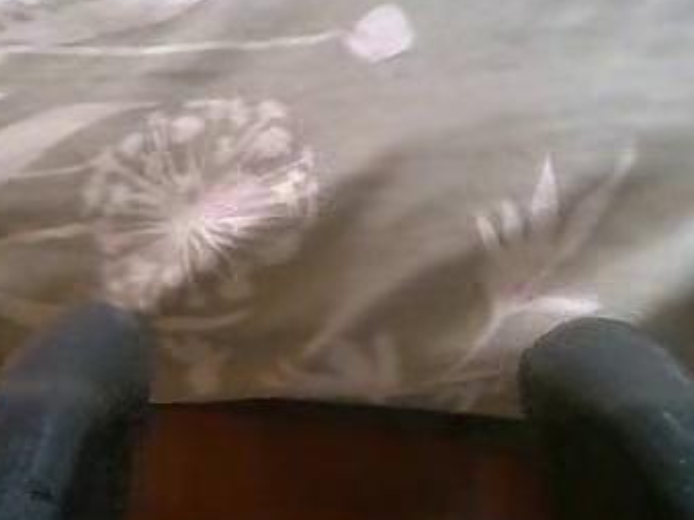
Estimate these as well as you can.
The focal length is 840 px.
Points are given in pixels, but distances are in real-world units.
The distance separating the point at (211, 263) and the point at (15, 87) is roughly 9.4 centimeters.
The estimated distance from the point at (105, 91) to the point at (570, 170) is 15.7 centimeters.
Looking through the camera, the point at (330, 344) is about 28.2 centimeters away.
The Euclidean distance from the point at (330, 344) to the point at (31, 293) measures 10.8 centimeters.
